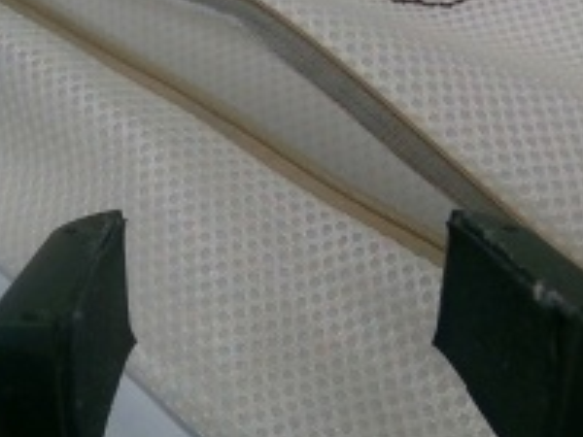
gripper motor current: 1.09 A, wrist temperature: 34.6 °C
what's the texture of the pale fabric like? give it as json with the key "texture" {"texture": "mesh with lots of small dots or holes"}
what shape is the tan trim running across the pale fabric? it's a long, narrow strip that runs diagonally.
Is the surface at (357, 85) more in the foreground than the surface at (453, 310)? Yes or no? No.
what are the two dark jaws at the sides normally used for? gripping and picking things up
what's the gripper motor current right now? the gripper motor current is 1.09 A.
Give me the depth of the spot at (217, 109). 174 mm.
